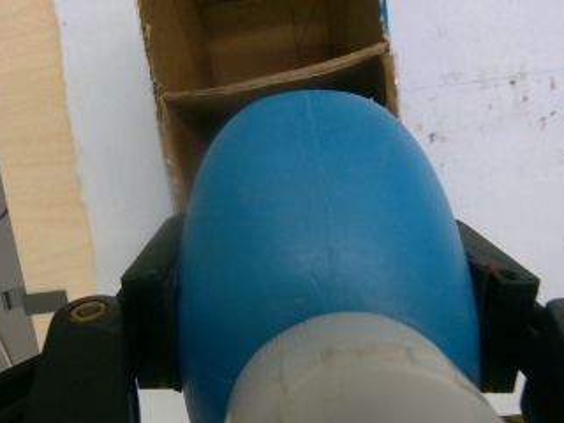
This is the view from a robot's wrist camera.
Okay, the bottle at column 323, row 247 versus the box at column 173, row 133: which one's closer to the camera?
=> Going with the bottle.
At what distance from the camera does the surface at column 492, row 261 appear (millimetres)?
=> Estimated at 83 millimetres.
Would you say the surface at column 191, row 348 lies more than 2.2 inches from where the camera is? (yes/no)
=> yes
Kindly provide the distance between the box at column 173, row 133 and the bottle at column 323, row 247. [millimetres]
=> Roughly 121 millimetres.
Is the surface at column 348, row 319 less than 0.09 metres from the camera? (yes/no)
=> yes
